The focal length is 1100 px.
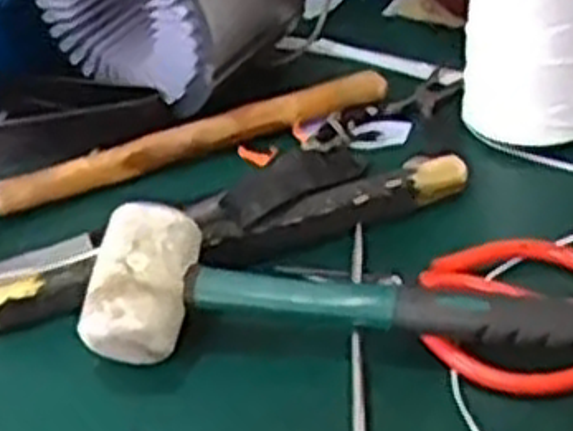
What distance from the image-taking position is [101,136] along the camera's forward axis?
67.6 cm

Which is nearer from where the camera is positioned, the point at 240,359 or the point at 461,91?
the point at 240,359

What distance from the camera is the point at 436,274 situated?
551 millimetres

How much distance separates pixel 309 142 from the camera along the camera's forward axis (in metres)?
0.659

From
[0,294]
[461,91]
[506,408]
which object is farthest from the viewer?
[461,91]

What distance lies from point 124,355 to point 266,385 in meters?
0.069

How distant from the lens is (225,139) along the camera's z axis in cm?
66.0

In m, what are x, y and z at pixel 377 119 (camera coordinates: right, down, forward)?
(0.056, -0.058, 0.669)

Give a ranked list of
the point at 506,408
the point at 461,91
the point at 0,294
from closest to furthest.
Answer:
1. the point at 506,408
2. the point at 0,294
3. the point at 461,91

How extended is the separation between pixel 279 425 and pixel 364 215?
134mm

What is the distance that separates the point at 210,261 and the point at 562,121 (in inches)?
8.78

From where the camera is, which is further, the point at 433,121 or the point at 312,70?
the point at 312,70

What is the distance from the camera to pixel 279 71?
74.2 cm

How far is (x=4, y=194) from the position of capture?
63.7cm

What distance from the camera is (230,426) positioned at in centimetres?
51.1

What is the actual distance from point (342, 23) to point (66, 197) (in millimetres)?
248

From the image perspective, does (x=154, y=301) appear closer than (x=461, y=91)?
Yes

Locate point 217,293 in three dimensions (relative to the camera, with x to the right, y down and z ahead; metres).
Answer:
(-0.033, 0.037, 0.533)

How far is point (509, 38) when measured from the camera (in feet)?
2.011

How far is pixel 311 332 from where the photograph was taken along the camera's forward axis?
525mm

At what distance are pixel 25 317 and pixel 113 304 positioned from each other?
0.087 metres

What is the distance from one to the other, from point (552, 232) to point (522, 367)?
0.140 metres

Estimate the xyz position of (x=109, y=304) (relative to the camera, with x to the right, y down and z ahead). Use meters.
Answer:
(-0.081, 0.041, 0.510)
